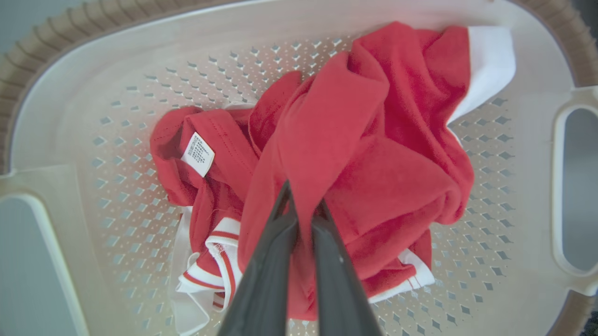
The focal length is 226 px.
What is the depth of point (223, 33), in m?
0.11
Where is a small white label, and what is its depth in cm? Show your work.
Location: (198, 153)
Edge pixels: (188, 145), (211, 164)
Size in pixels = √((211 - 188)² + (164 - 145)²) = 30 px
Actual size ≈ 2.6 cm
Distance from the camera = focal length × actual size / size in pixels = 226 × 2.6 / 30 = 19.6 cm
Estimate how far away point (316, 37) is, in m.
0.13
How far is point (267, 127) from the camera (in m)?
0.18
